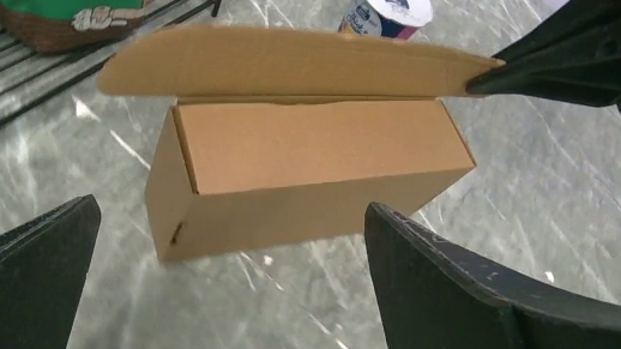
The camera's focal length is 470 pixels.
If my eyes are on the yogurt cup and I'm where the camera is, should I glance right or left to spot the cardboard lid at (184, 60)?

left

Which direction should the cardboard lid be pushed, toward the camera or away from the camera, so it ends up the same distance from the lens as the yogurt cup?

away from the camera

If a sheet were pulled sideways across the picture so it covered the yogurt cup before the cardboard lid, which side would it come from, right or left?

right

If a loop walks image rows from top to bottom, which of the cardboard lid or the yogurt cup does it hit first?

the yogurt cup

